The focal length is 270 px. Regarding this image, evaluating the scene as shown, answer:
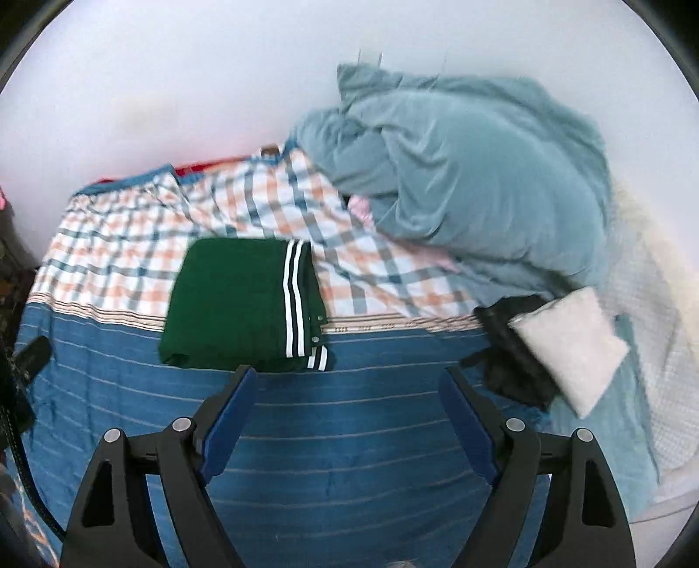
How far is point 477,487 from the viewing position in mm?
513

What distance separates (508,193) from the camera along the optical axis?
23.08 inches

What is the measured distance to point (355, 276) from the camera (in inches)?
30.83

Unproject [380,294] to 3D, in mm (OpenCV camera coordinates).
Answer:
(84, -8, 775)

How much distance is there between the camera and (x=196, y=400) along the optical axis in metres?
0.553

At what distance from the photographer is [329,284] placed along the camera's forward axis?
767mm

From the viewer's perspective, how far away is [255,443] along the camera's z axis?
1.688ft

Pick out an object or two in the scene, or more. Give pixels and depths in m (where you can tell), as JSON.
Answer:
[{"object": "crumpled teal duvet", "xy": [472, 175], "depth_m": 0.584}, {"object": "black garment", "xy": [511, 349]}]

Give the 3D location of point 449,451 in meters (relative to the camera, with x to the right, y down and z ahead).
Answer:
(0.246, 0.387, 0.564)

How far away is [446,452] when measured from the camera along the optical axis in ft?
1.846

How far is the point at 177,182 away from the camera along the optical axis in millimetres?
906
